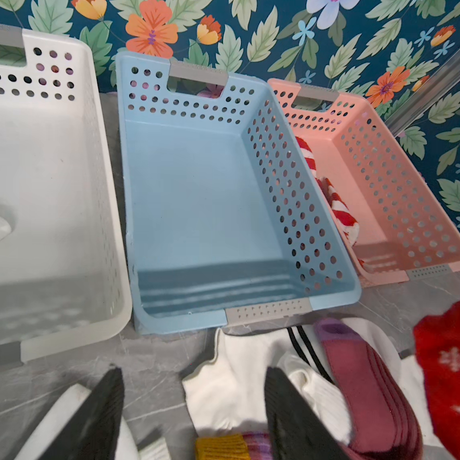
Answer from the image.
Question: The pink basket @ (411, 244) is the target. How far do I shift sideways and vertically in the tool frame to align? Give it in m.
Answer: The in-plane displacement from the gripper axis to the pink basket @ (411, 244) amounts to 0.315 metres right and 0.112 metres down.

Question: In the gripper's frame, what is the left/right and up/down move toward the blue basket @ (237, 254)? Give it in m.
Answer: It's 0.046 metres right and 0.087 metres down in the gripper's frame.

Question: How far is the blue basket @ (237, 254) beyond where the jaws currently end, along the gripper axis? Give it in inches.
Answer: 8.5 inches forward.

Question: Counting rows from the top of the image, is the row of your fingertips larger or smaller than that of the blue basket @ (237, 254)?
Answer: The row number is larger for the fingertips.

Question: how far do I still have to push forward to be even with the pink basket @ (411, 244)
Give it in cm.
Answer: Still 28.3 centimetres.

